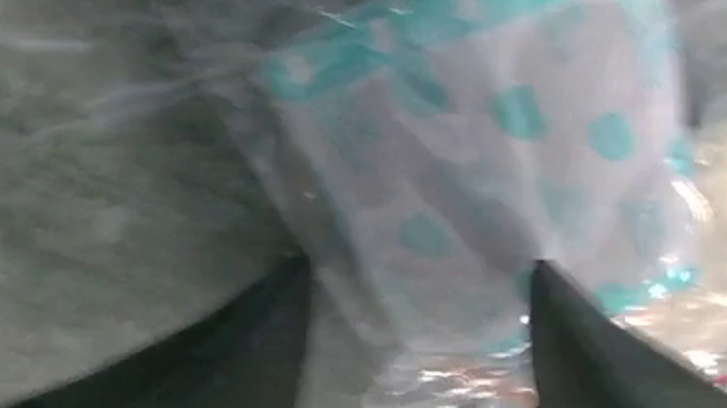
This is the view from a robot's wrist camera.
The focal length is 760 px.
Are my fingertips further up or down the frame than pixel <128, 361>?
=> In the frame, the fingertips appear further up.
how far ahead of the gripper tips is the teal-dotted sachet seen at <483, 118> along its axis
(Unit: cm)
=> Something like 0.7 cm.
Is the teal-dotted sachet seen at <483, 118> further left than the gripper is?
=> No.
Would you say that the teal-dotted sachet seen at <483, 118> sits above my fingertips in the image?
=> Yes.
